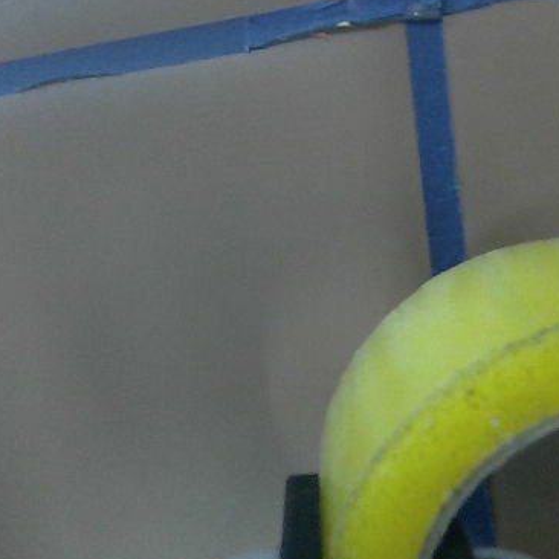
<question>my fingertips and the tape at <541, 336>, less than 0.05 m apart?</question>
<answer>no</answer>
